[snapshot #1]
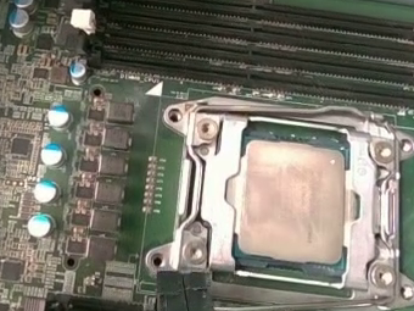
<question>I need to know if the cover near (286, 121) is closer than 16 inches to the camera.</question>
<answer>yes</answer>
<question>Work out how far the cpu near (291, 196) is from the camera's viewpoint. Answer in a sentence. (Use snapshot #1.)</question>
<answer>The camera sees the cpu near (291, 196) at a depth of 7.4 inches.</answer>
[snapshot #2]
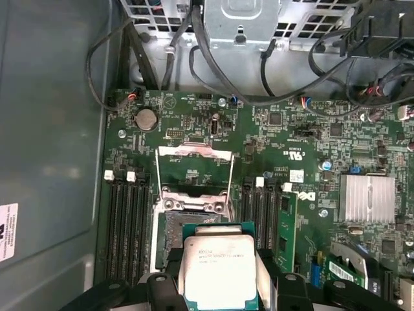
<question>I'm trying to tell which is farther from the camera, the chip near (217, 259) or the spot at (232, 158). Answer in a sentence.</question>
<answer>Of the chip near (217, 259) and the spot at (232, 158), the camera is farther from the spot at (232, 158).</answer>
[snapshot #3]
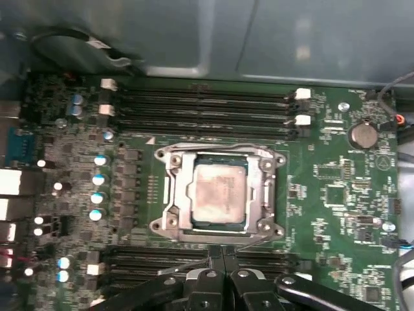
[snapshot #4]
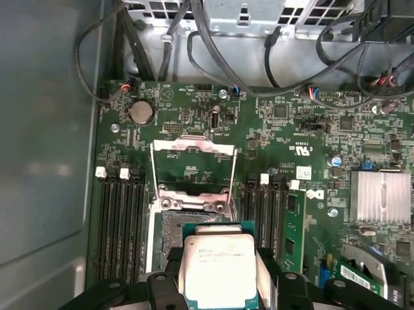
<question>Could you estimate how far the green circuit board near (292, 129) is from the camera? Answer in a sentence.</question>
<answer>The distance from the camera to the green circuit board near (292, 129) is 8.9 inches.</answer>
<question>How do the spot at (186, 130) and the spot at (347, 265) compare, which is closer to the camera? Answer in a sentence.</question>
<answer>Of the spot at (186, 130) and the spot at (347, 265), nearest the camera position is the spot at (347, 265).</answer>
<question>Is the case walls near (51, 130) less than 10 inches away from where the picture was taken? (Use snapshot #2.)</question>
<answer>yes</answer>
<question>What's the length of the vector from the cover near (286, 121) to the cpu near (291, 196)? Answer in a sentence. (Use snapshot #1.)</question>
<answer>The straight-line distance between the cover near (286, 121) and the cpu near (291, 196) is 1.2 inches.</answer>
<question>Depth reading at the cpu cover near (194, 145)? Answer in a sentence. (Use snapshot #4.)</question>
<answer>Along the camera's viewing axis, the cpu cover near (194, 145) is 8.9 inches out.</answer>
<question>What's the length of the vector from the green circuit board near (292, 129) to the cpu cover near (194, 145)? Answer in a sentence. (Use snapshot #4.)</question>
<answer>The estimated distance from the cpu cover near (194, 145) to the green circuit board near (292, 129) is 3.4 inches.</answer>
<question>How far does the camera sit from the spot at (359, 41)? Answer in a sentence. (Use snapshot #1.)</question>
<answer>Measured from the camera, the spot at (359, 41) is 8.2 inches away.</answer>
